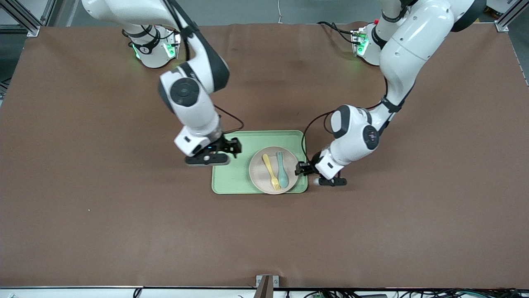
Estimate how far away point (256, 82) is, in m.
1.254
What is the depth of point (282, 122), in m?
1.187
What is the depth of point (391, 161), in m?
1.117
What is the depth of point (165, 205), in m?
1.074
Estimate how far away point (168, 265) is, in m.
0.994
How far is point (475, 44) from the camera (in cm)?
132.2
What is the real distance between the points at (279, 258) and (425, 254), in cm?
53.0
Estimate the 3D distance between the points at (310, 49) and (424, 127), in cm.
62.7
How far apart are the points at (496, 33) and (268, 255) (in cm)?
152.5
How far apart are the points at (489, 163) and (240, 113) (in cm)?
105.0
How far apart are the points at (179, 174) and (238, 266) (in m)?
0.433
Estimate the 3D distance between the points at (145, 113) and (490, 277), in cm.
148.4
